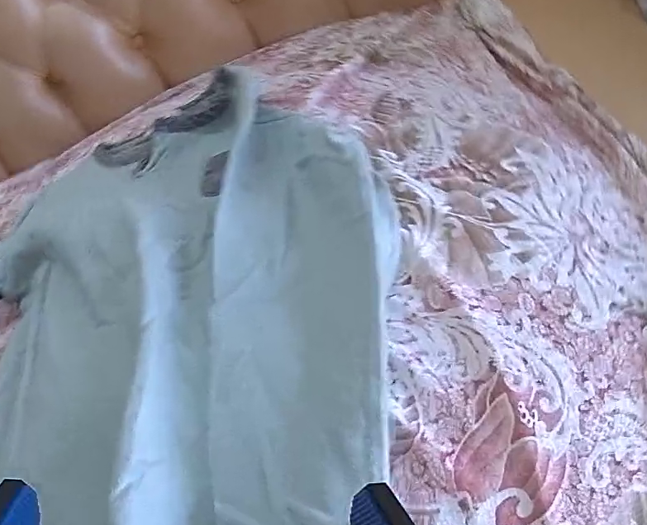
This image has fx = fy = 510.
How far is point (x=291, y=199) from where the picture was taken, in millimeters? A rough figure will do. -> 339
which of point (x=558, y=96) and point (x=317, y=182) does the camera see from farther away -> point (x=558, y=96)
Please report the distance between the lens and point (x=536, y=263). (in millimeters) A rough figure will do. -> 282
Estimate how far from the lens point (x=47, y=131) is. (in millimeters) A rough figure will do. -> 627
At what distance from the camera does point (x=619, y=194) appear, in millimeters? A rough figure will do. -> 314
Estimate how far from the lens point (x=205, y=118) is. (in millimeters) A rough figure will do. -> 448
What is the distance between point (x=205, y=118) and point (x=536, y=263), measured point to point, in millimeters? A rough figure will do. -> 311
